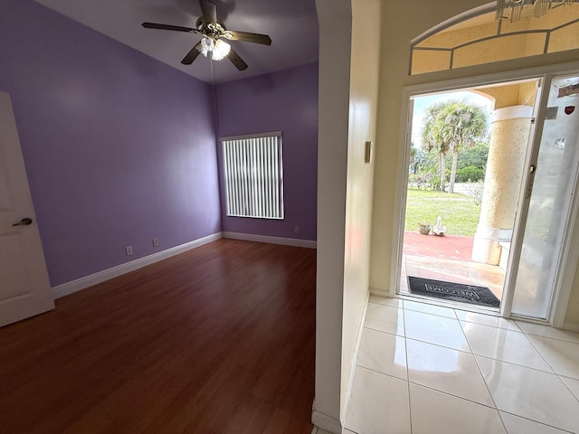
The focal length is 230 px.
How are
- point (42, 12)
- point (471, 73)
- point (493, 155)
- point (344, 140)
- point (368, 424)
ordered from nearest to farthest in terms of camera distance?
point (344, 140) → point (368, 424) → point (471, 73) → point (42, 12) → point (493, 155)

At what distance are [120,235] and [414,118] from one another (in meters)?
3.86

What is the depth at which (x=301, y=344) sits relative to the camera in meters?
1.83

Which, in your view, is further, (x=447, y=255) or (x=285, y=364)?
(x=447, y=255)

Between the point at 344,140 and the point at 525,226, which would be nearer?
the point at 344,140

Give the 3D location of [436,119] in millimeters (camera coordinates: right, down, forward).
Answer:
(3367, -2227, 5207)

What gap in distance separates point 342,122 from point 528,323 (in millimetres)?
2609

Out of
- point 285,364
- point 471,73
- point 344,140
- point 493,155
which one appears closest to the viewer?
point 344,140

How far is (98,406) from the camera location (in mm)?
1361

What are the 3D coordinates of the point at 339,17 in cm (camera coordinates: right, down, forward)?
(20, -78, 89)

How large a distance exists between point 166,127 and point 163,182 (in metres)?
0.90

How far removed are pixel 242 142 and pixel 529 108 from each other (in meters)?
4.38

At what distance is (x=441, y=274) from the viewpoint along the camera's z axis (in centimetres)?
307

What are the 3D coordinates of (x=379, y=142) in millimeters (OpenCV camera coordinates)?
(902, -748, 2277)

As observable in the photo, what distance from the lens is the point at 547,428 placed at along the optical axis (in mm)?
1212

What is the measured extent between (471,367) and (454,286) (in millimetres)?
1364

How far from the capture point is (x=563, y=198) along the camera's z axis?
1870mm

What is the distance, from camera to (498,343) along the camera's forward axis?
71.9 inches

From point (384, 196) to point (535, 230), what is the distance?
1.25 metres

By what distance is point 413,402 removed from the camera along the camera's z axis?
4.42 ft

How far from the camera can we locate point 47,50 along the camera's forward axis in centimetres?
236

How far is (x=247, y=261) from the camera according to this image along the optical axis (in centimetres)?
364

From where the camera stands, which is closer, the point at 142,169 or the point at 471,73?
the point at 471,73
